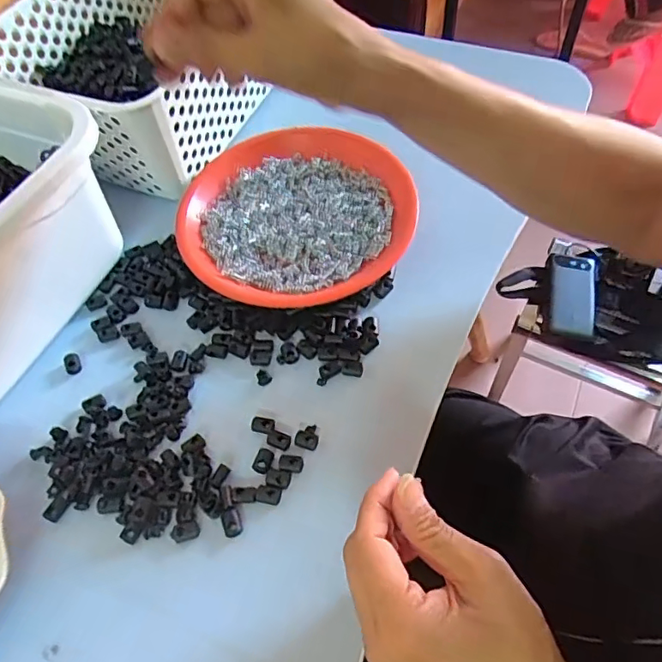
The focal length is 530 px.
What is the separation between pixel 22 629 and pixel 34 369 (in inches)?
7.01

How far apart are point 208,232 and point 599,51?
161.6 centimetres

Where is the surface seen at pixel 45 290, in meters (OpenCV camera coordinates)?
(-0.210, -0.030, 0.387)

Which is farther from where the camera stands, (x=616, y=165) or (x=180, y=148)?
(x=180, y=148)

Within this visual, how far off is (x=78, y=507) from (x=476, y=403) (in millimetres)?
403

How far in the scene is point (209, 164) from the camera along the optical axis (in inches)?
19.03

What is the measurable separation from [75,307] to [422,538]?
0.322 meters

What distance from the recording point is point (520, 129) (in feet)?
1.022

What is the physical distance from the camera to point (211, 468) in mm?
343

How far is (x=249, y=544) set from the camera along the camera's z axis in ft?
1.044

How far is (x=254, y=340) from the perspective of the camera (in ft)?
1.290

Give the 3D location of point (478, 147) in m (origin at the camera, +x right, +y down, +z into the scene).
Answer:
(0.091, -0.112, 0.322)

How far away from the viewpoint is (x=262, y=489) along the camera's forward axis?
33.4 centimetres

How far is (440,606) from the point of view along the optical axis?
0.753 ft

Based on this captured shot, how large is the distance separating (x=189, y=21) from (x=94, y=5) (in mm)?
312

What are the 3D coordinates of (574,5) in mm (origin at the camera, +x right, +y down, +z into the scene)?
(776, -1039, 1681)

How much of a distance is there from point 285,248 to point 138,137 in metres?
0.143

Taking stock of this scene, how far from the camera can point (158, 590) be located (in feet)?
1.012

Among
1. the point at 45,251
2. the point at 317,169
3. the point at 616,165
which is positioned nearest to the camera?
the point at 616,165

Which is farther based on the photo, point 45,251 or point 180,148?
point 180,148

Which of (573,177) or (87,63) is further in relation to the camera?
(87,63)

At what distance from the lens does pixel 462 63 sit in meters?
0.580

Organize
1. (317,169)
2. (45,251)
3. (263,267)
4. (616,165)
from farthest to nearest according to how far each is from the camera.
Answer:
(317,169)
(263,267)
(45,251)
(616,165)
